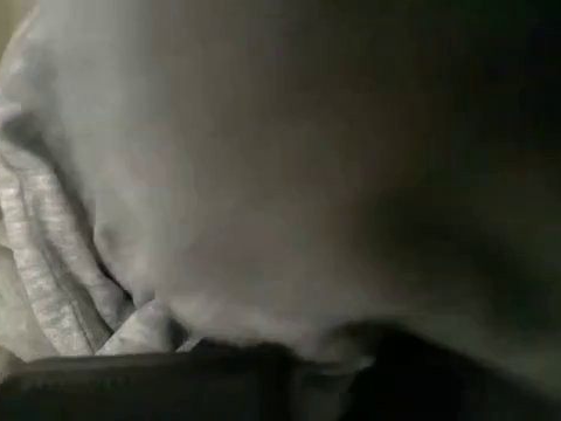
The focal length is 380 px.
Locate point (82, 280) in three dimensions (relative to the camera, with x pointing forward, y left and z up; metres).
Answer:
(0.122, 0.065, -0.023)

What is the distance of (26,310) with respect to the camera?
166 mm

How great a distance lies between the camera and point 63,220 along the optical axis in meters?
0.121

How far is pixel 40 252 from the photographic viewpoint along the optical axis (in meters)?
0.123

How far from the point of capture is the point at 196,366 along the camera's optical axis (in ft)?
0.117

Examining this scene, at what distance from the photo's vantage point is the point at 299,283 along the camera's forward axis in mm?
79

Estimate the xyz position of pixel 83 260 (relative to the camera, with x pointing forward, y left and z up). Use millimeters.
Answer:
(121, 64, -16)

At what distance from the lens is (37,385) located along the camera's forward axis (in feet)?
0.114

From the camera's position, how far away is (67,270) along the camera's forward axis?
0.403 ft

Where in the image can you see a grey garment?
[240,152]

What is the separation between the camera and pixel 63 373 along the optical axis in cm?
3.5

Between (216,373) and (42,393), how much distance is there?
17mm

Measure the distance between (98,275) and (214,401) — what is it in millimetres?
99
